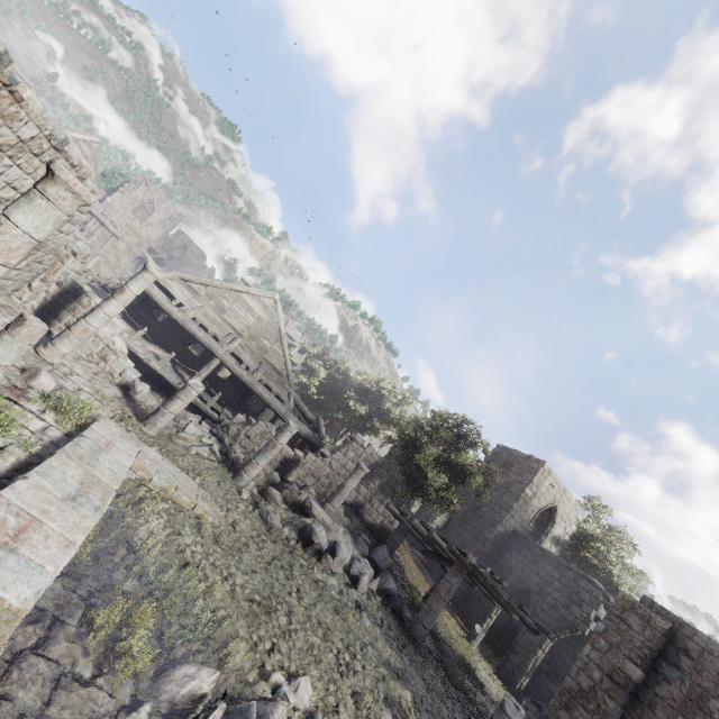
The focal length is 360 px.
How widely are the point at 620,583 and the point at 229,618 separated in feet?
88.4

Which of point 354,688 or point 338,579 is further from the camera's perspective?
point 338,579

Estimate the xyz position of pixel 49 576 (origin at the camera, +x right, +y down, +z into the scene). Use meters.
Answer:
(-3.73, 2.62, 4.33)

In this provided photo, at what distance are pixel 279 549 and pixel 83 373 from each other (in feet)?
28.0

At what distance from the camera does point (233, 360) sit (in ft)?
56.0

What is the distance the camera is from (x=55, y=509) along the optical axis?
206 inches

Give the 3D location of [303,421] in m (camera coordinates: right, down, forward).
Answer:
(-3.57, 4.00, 23.08)

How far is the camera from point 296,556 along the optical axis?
1082cm

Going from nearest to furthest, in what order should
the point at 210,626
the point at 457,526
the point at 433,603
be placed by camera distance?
the point at 210,626
the point at 433,603
the point at 457,526

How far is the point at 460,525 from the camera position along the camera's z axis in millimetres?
24047

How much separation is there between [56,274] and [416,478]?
56.6 ft

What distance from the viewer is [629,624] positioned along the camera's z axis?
33.8 feet

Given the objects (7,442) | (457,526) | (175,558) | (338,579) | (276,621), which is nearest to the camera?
(7,442)

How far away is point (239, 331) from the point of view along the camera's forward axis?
19.3 m

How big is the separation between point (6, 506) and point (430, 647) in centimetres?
1404

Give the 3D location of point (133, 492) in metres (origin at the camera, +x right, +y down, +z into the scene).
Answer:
(-5.19, 3.06, 8.25)

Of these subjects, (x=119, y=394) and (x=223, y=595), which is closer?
(x=223, y=595)

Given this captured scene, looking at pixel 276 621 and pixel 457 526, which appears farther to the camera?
pixel 457 526

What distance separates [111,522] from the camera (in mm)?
6930

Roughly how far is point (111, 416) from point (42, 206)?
7.77 m

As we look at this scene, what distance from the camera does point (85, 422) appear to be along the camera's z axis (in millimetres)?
8844

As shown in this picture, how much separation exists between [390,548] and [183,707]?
1114cm

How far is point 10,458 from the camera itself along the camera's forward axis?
19.3ft
